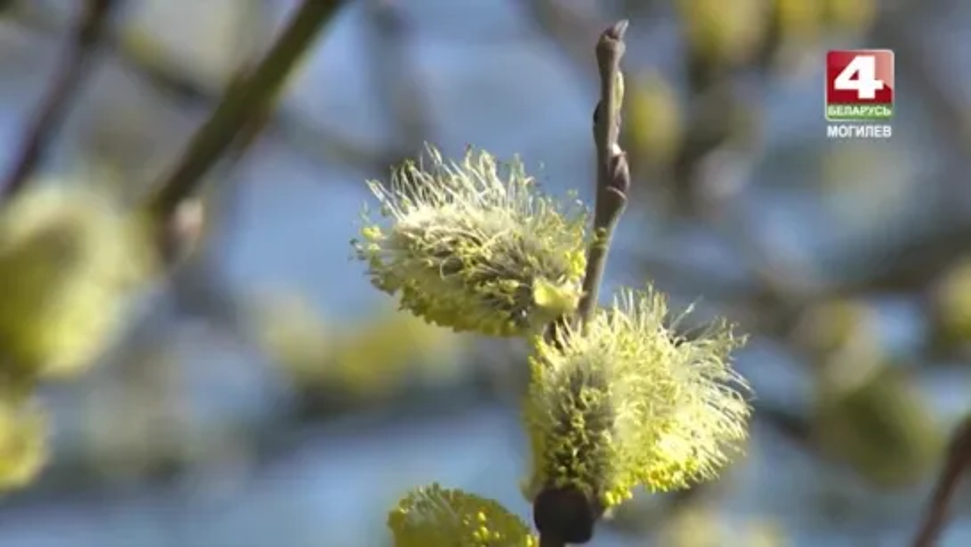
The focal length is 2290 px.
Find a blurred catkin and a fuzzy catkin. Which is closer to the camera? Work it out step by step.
Blurred catkin: at (879, 428), depth ≈ 50.1 cm
Fuzzy catkin: at (476, 246), depth ≈ 32.9 cm
Comparison: 32.9 < 50.1
Answer: fuzzy catkin
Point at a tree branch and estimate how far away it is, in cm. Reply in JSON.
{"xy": [608, 163], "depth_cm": 31.0}
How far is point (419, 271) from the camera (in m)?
0.324
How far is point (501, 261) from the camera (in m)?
0.328
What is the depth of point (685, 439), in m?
0.323
